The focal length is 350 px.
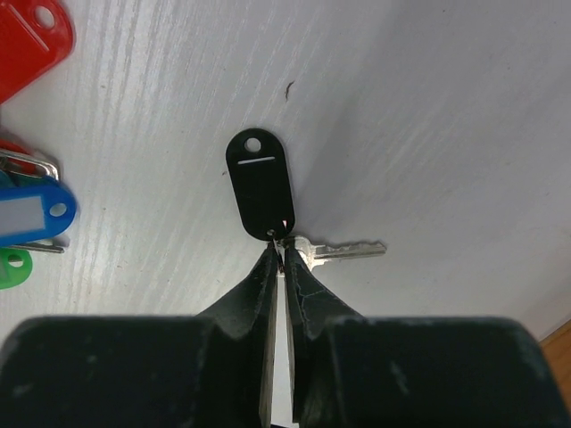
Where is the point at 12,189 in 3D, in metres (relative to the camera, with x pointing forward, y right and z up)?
(0.123, -0.098, 0.009)

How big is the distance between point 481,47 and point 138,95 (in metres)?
0.113

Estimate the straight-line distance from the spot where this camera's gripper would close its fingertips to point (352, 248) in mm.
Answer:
32

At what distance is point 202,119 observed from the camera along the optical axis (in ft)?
0.402

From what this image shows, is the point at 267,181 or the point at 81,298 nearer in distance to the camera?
the point at 267,181

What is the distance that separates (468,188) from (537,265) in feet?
0.199

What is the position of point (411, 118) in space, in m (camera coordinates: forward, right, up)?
(0.122, 0.045, 0.034)

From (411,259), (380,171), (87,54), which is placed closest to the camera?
(87,54)

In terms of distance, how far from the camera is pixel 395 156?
0.130 meters

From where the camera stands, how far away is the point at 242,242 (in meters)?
0.152

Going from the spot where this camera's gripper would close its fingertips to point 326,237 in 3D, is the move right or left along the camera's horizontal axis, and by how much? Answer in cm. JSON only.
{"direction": "right", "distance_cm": 2.0}

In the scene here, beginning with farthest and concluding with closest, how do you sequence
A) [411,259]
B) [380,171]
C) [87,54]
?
[411,259] > [380,171] > [87,54]

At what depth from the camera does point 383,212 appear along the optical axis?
0.474ft

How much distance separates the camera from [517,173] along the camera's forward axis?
134 millimetres

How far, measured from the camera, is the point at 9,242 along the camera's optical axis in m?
0.129

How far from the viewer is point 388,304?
17.5 centimetres

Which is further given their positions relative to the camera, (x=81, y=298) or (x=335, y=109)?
(x=81, y=298)

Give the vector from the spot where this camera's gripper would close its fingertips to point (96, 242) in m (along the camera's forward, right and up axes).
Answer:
(0.003, -0.081, 0.005)

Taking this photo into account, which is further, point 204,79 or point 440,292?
point 440,292

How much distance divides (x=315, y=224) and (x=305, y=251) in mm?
14

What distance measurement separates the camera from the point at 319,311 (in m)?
0.081

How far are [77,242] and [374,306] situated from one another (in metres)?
0.143

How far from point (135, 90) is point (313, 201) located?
0.076m

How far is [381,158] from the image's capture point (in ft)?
0.429

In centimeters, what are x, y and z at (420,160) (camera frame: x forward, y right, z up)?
(13.1, 5.1, 2.1)

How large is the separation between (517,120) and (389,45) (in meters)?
0.055

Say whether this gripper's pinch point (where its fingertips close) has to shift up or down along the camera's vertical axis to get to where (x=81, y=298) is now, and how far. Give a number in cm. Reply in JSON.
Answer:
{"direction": "down", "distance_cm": 2.4}
